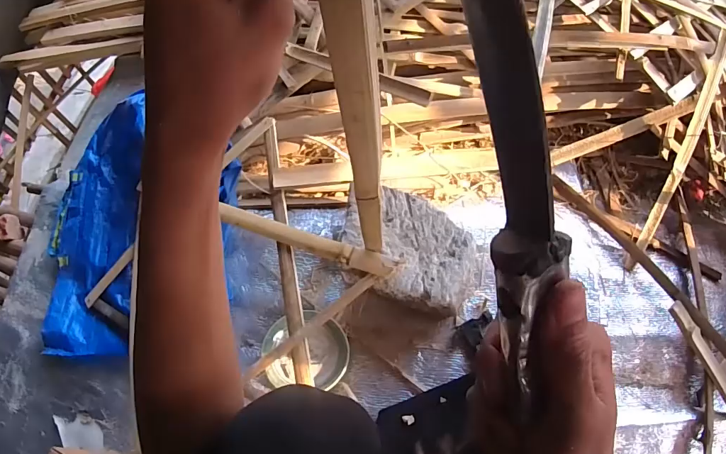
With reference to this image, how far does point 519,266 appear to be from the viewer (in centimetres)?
15.8

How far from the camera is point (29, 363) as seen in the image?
649mm

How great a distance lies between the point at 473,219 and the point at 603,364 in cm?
56.4

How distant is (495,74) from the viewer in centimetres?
16.0

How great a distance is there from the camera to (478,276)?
2.204ft

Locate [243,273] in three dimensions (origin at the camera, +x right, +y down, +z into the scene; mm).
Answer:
(-201, 79, 718)

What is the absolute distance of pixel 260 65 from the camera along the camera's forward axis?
6.62 inches

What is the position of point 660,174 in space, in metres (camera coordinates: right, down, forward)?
(0.636, -0.105, 0.762)

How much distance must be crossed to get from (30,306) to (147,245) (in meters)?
0.817

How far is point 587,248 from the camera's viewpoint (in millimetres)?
686

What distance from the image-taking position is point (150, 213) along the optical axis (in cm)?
18.9

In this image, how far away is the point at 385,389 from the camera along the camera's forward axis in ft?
2.012

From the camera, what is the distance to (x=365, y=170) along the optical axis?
0.388m

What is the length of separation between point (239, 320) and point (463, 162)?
0.486 m

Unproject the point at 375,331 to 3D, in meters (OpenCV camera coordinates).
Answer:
(0.020, 0.158, 0.648)
